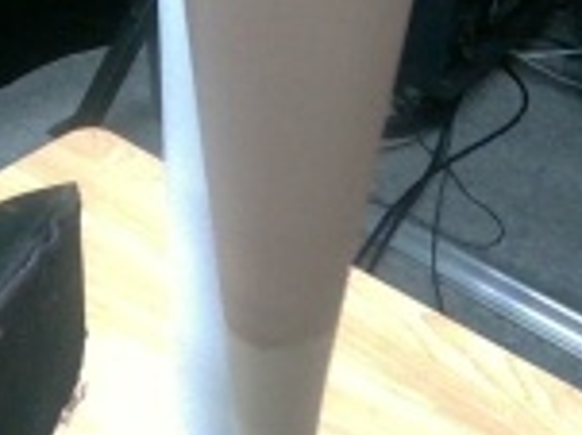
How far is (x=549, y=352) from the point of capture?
4.156 feet

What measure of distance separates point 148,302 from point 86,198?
114 millimetres

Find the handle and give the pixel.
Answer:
(302,36)

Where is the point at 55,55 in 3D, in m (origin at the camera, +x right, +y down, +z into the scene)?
(-0.480, -0.331, 1.688)

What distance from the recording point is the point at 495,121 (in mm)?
1776

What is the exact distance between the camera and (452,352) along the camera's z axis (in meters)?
0.497

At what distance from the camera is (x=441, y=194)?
158.1 centimetres

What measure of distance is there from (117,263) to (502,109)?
141.0 centimetres

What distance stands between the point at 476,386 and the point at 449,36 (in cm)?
134.2

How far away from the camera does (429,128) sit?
1.744 meters

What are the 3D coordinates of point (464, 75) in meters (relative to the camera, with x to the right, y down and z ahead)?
(0.377, -0.312, 1.844)

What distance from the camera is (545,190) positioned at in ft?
5.226

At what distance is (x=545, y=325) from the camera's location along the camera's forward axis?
130.9 cm

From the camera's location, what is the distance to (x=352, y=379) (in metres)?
0.480
